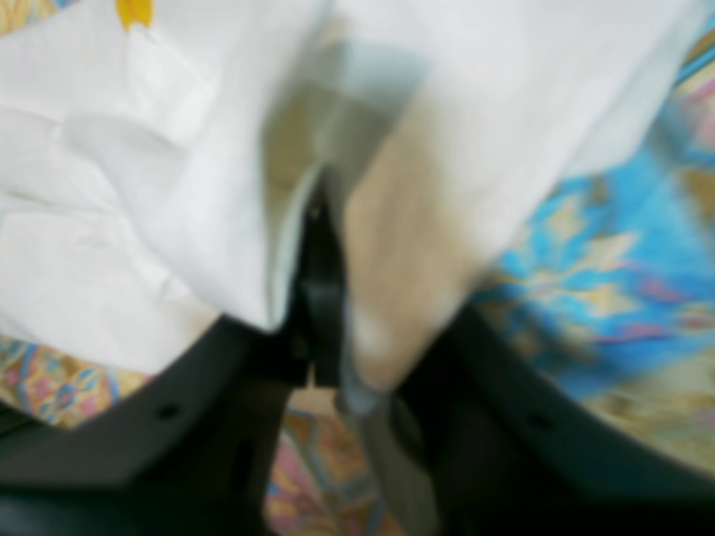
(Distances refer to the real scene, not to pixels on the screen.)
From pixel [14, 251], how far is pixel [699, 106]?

299 millimetres.

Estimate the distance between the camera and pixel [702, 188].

135 millimetres.

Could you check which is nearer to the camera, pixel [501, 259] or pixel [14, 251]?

Pixel [501, 259].

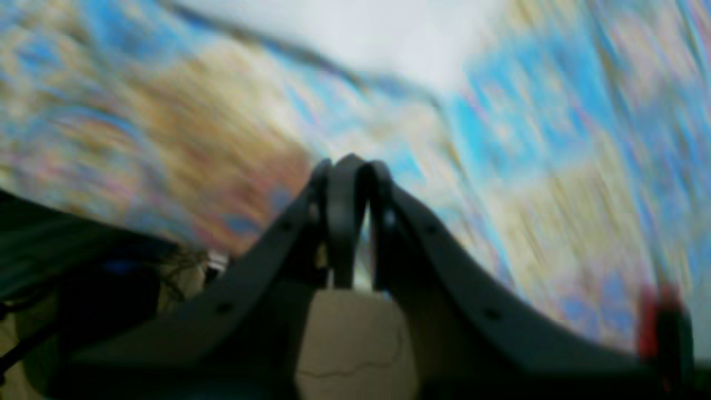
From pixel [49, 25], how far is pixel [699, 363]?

517 millimetres.

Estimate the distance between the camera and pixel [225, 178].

197 millimetres.

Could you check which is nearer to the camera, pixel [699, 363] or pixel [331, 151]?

Pixel [331, 151].

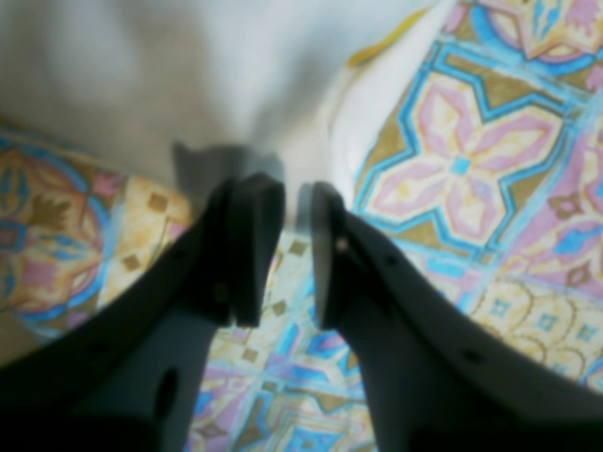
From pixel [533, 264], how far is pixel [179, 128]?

181 millimetres.

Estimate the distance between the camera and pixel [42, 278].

148 millimetres.

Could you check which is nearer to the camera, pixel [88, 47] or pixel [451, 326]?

Pixel [451, 326].

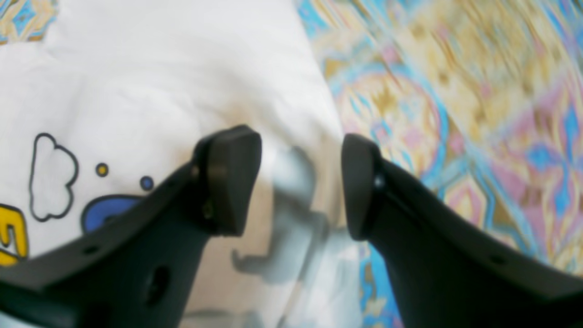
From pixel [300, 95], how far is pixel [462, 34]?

114 millimetres.

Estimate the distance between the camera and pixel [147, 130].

179 millimetres.

